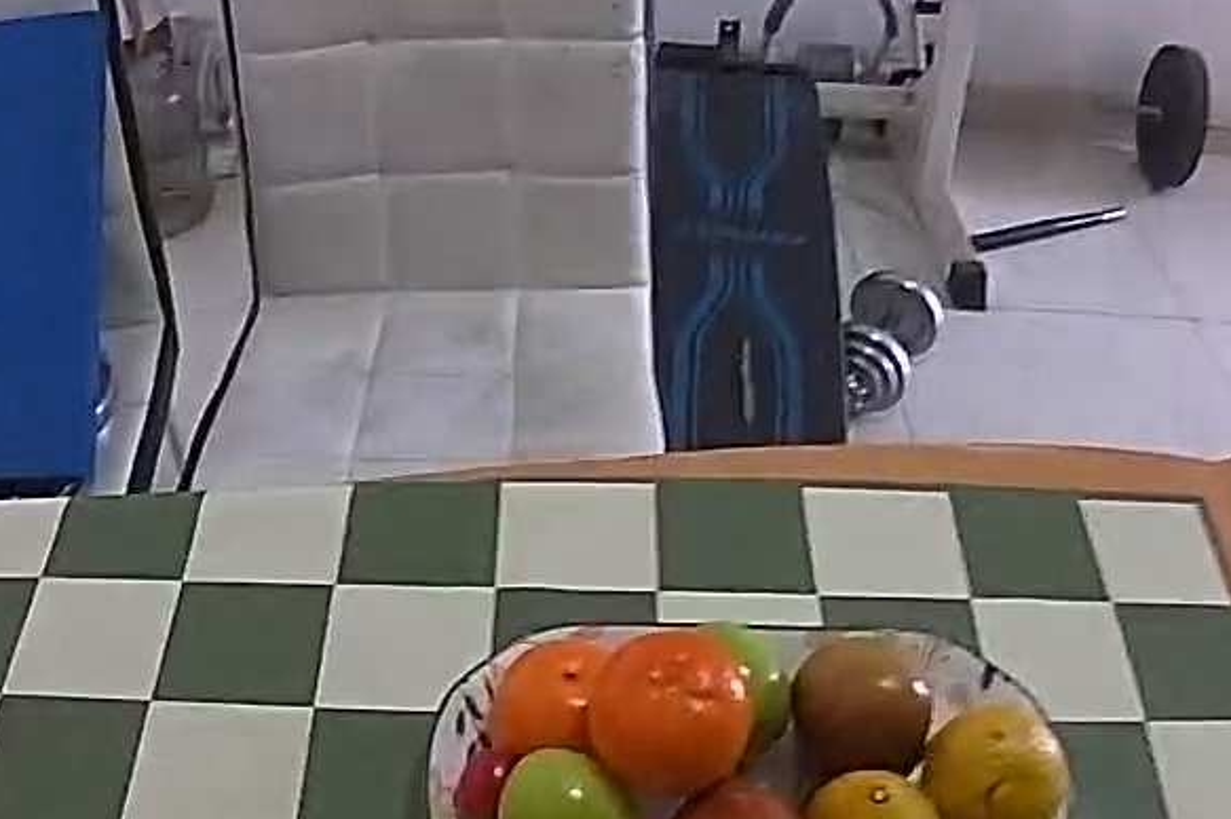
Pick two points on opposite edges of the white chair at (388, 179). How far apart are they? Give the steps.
Real size ≈ 38.6 cm
Opposite edges: (248, 183), (643, 173)
Size in the image = √((643 − 248)² + (183 − 173)²) = 395 px
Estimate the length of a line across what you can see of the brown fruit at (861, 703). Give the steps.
Real size ≈ 6.0 cm
Opposite edges: (792, 703), (934, 703)
Size in the image = 934 − 792 = 142 px
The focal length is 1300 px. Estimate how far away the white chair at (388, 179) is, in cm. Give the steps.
Depth = focal length × real size / size in the image = 1300 × 38.6 / 395 = 127.0 cm
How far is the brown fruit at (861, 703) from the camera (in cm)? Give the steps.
Depth = focal length × real size / size in the image = 1300 × 6.0 / 142 = 54.9 cm
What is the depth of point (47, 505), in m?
0.688
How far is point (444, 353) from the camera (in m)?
1.235
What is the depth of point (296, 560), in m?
0.657
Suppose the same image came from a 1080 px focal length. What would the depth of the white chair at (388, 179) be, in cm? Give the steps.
Depth = focal length × real size / size in the image = 1080 × 38.6 / 395 = 105.5 cm
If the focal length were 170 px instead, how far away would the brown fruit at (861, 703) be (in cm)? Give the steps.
Depth = focal length × real size / size in the image = 170 × 6.0 / 142 = 7.2 cm
